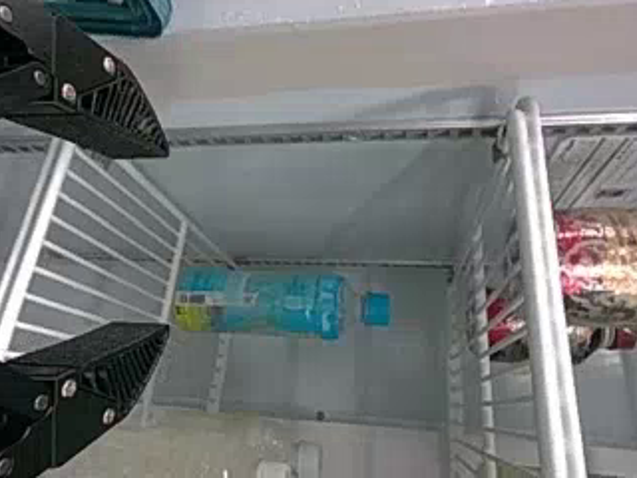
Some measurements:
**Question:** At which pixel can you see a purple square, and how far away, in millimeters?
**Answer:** This photo doesn't show any purple square.

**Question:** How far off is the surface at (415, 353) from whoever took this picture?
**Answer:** It's 537 mm away.

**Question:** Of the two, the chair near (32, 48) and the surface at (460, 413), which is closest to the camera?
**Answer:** I can't answer that: there isn't a chair in the photo.

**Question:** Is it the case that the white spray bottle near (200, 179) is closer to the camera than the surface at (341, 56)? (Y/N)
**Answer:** I don't see the white spray bottle anywhere in the frame.

